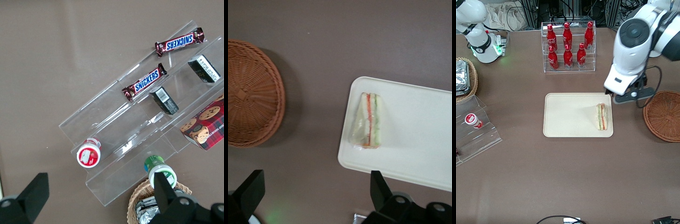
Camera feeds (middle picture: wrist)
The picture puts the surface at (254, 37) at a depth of 49 cm.
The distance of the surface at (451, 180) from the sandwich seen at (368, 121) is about 28 cm.
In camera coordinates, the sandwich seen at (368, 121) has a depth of 50 cm.
